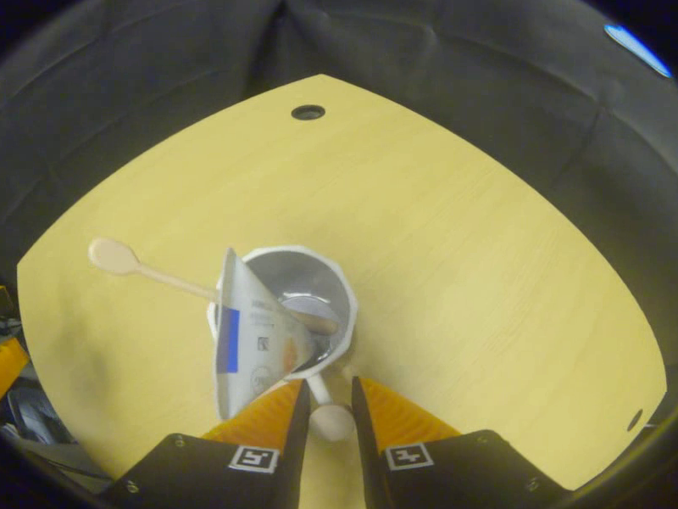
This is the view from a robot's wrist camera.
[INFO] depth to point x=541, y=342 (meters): 0.232
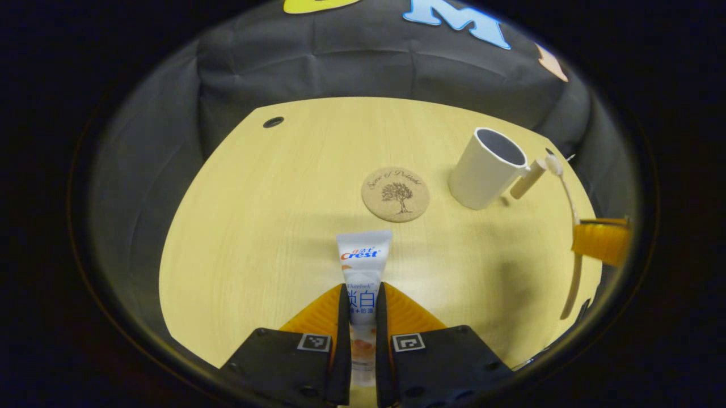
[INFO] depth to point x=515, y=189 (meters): 0.203
